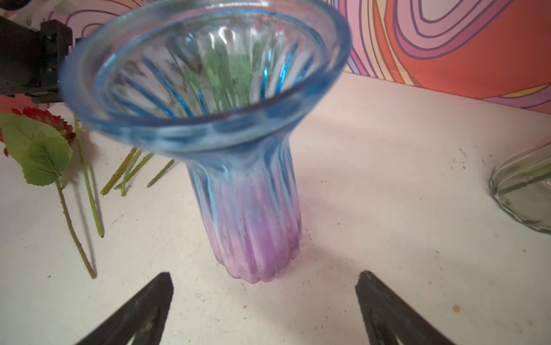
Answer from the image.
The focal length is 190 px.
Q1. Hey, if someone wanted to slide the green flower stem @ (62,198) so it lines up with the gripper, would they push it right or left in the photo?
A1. right

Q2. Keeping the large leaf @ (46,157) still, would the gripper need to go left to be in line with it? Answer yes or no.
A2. yes

